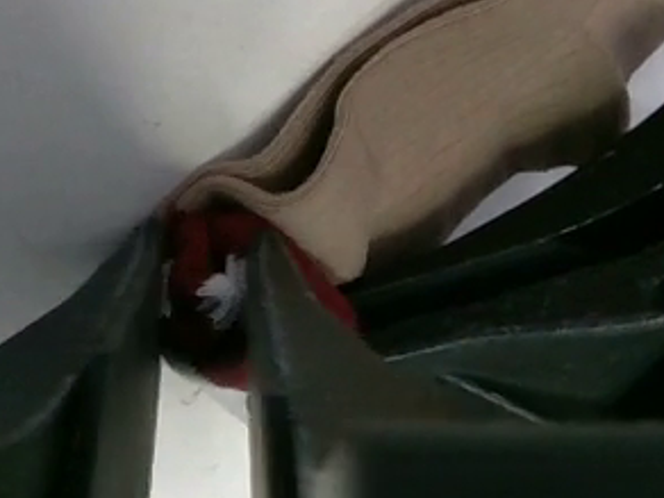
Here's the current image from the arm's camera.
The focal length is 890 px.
- How much distance separates the camera from the surface at (476, 437)?
- 3.8 cm
- Which would the camera see as farther away: the surface at (565, 355) or the surface at (126, 219)?
- The surface at (565, 355)
- Give the depth of the surface at (328, 239) relative to the camera.
- 16.8 cm
- Estimate how far from the lens the surface at (171, 201) is.
- 14.7 cm
- More than 20 cm between the camera and the surface at (60, 328)? Return a boolean.
- False
- How far is the surface at (328, 239) away from the surface at (60, 328)?
- 7.5 cm
- I want to know how far the surface at (469, 30) is from the camera.
- 16.8 cm
